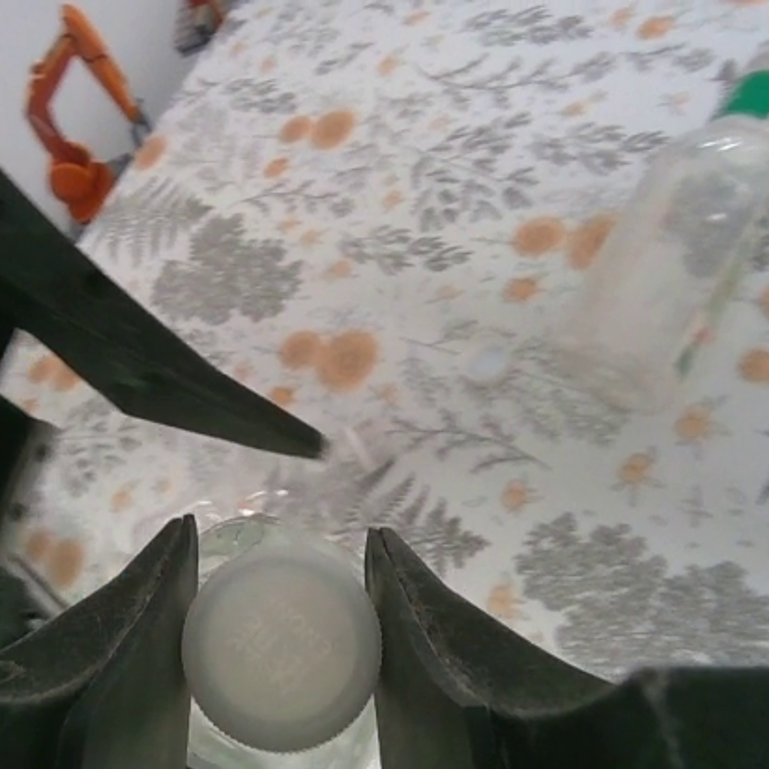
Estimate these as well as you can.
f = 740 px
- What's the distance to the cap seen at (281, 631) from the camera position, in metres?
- 0.115 metres, roughly.
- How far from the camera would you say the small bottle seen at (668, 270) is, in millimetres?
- Around 351 millimetres.
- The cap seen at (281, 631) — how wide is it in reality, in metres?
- The cap seen at (281, 631): about 0.031 metres.
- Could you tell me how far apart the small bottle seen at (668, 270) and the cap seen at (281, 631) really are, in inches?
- Looks like 12.5 inches.
